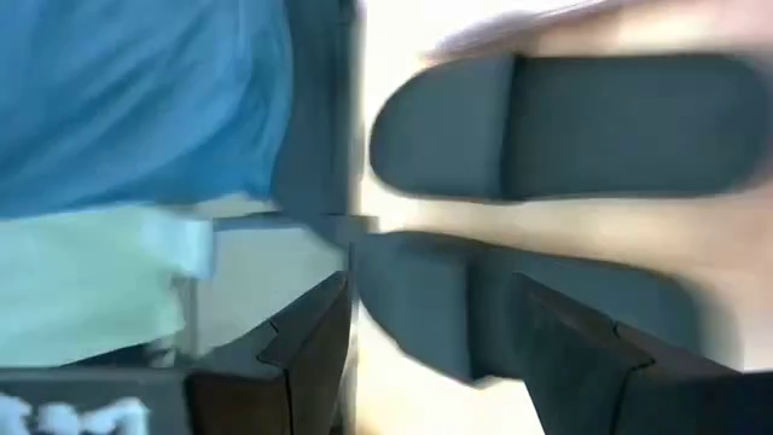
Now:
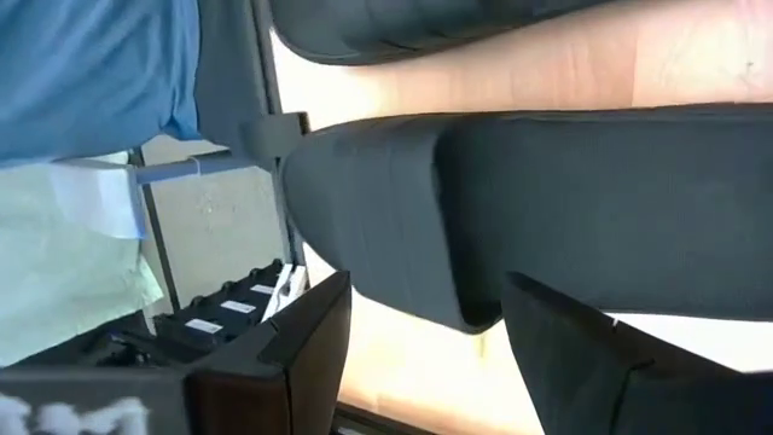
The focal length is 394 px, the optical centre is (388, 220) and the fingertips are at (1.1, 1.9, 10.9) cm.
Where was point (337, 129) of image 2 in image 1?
[401, 235]
